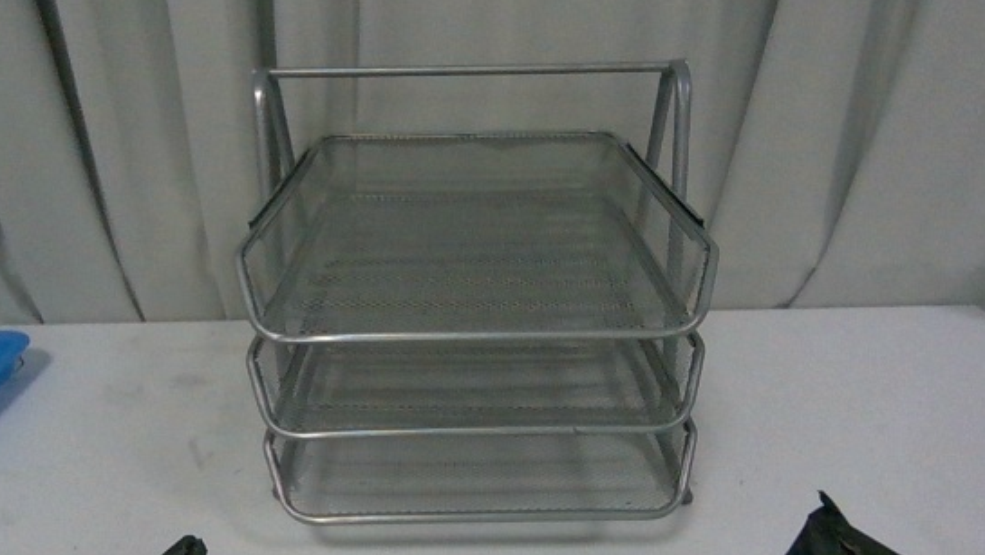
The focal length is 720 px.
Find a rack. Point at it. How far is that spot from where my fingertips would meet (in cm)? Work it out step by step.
Where the fingertips would meet: pixel (471, 539), depth ≈ 10.0 cm
Rack: pixel (541, 237), depth ≈ 60.9 cm
Ahead = object depth - fingertip depth = 60.9 - 10.0 = 50.9 cm
Right of the fingertips ≈ 9.9 cm
Down from the fingertips ≈ -14.1 cm
Total distance = √(ahead² + right² + down²) = √(50.9² + 9.9² + (-14.1)²) = 53.7 cm
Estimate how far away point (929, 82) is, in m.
0.596
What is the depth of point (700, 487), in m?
0.518
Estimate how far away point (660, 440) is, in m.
0.537
